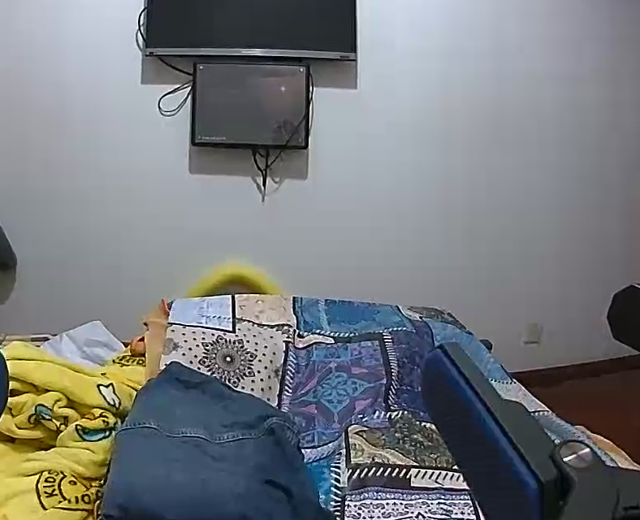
Operator: Depth of the spot at (191, 93) from the viewer?
Robot: 1.62 m
Operator: What depth does the camera see the spot at (569, 331) at?
Robot: 2.09 m
Operator: Guess how far the spot at (179, 306) is from the lens.
Robot: 0.98 m
